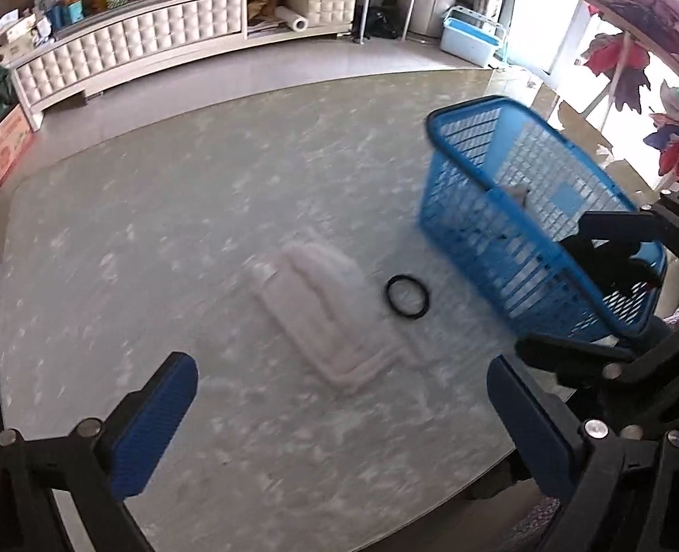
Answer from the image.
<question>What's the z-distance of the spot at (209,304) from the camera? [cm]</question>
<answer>~30.8 centimetres</answer>
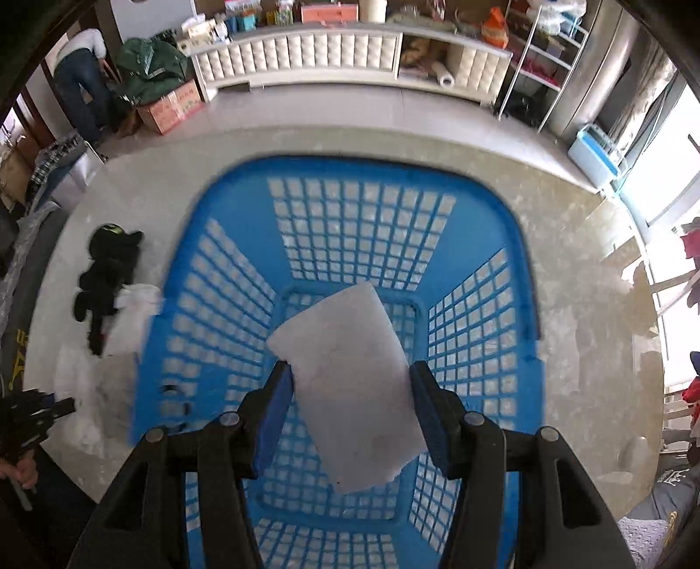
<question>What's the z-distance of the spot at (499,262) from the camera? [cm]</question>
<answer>~12.4 centimetres</answer>
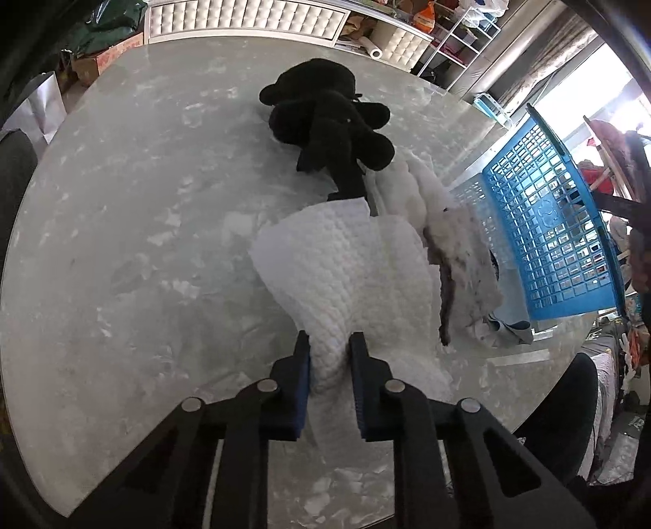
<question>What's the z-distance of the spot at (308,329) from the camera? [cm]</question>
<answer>~10.9 centimetres</answer>
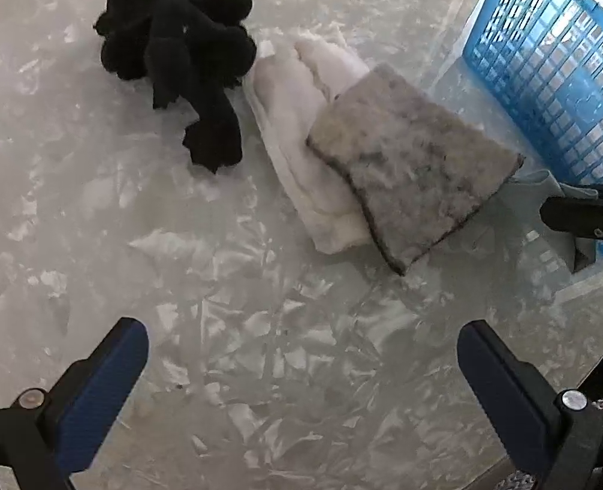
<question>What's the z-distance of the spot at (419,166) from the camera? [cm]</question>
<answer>~17.8 centimetres</answer>
